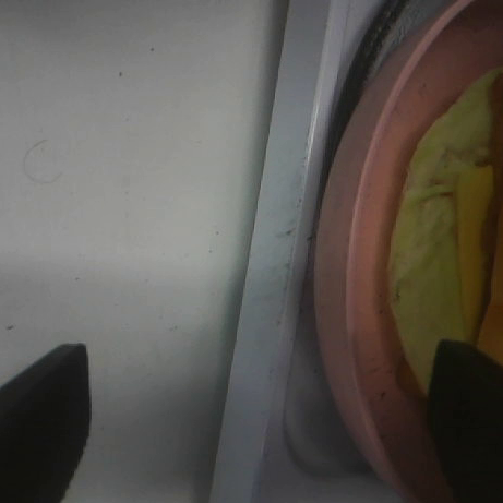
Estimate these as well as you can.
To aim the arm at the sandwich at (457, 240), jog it 0.073 m to the right and 0.002 m up.
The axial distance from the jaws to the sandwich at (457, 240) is 0.083 m.
